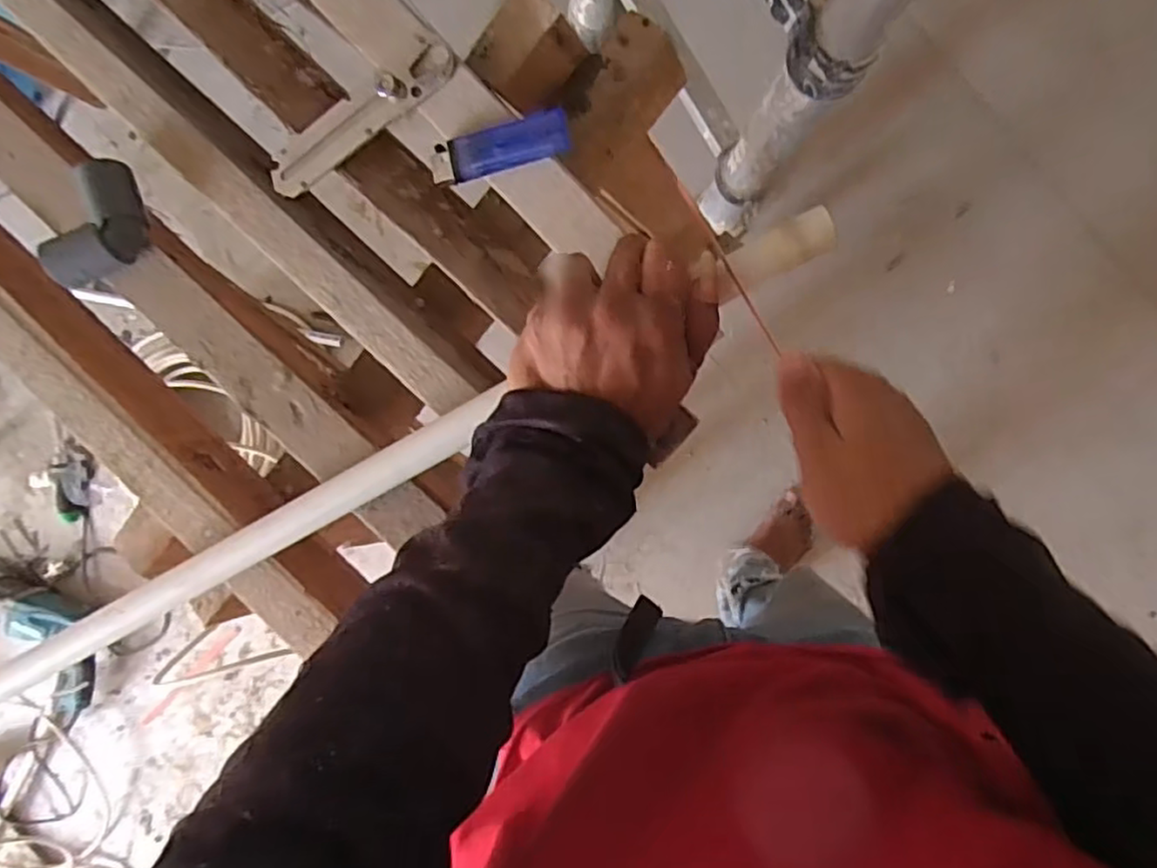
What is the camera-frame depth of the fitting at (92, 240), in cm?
40.9
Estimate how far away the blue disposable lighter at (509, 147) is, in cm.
38.3
